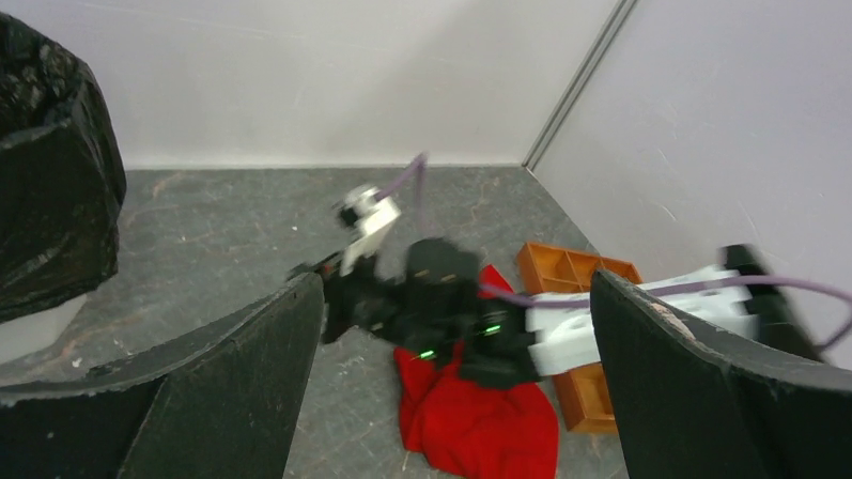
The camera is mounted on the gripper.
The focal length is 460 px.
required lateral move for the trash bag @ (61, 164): Left
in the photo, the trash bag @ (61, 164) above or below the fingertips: Above
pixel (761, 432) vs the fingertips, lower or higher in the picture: Lower
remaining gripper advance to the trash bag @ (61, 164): 182 mm
